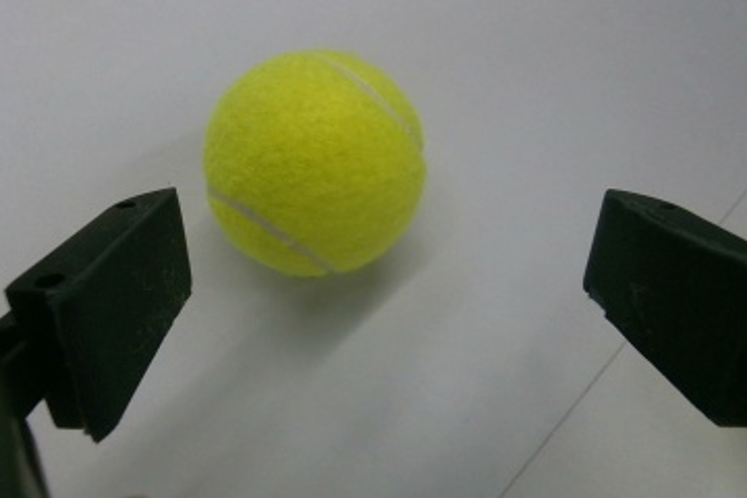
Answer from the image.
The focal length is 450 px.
Does the tennis ball near (314, 169) fit in 10 cm of space side to side? (Y/N)
Answer:
Y
How far off is the tennis ball near (314, 169) from whoever took this picture, in cm?
Answer:
Approximately 10.6 cm.
